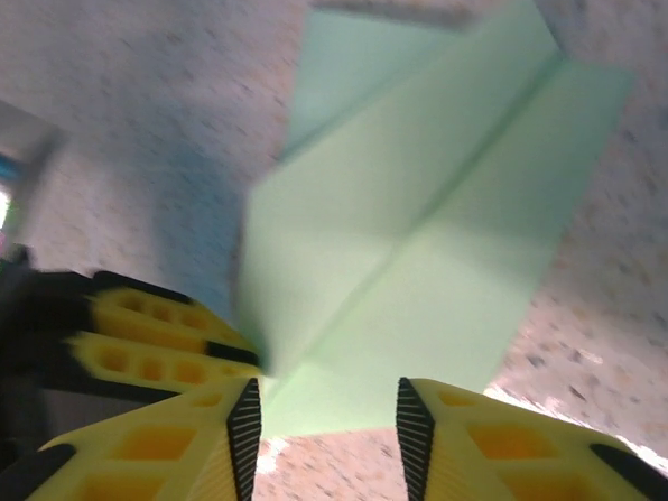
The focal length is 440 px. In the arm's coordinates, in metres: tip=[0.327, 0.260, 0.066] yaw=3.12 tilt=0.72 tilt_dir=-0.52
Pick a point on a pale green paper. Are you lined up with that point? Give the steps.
Pale green paper: at (328, 217)
Spot straight below the gripper: (433, 329)
Error right in the image ≈ -0.039 m
Error up in the image ≈ 0.032 m
Image right, in the arm's axes = (cos(yaw), sin(yaw)) = (cos(3.12), sin(3.12)) = (-1.000, 0.022)
Image up, in the arm's axes = (-sin(yaw), cos(yaw)) = (-0.022, -1.000)
Move = error right * image right + error up * image up = -0.039 * (-1.000, 0.022) + 0.032 * (-0.022, -1.000) = (0.038, -0.033) m
Goal = tip + move = (0.327, 0.260) + (0.038, -0.033) = (0.365, 0.227) m
Length of the move = sqrt(0.038^2 + (-0.033)^2) = 0.050 m
Lined up (within 0.02 m)? 0.050 >= 0.02, so no
